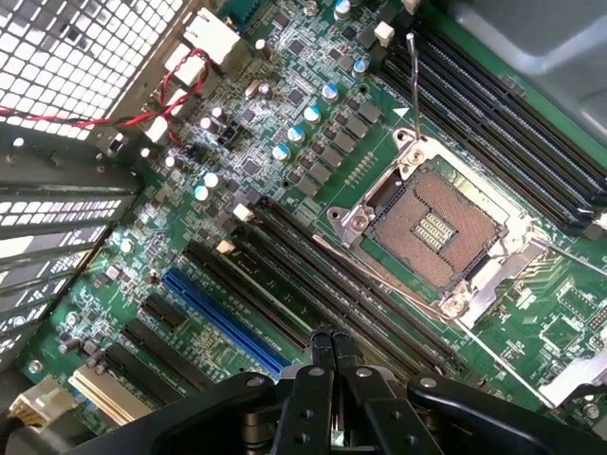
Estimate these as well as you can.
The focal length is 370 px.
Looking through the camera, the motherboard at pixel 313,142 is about 21 cm away.
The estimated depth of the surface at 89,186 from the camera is 17 cm.
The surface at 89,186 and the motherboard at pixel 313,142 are 11 cm apart.
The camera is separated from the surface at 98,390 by 21 cm.
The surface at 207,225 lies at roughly 22 cm from the camera.
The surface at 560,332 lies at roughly 21 cm from the camera.
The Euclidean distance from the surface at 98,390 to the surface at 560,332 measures 26 cm.
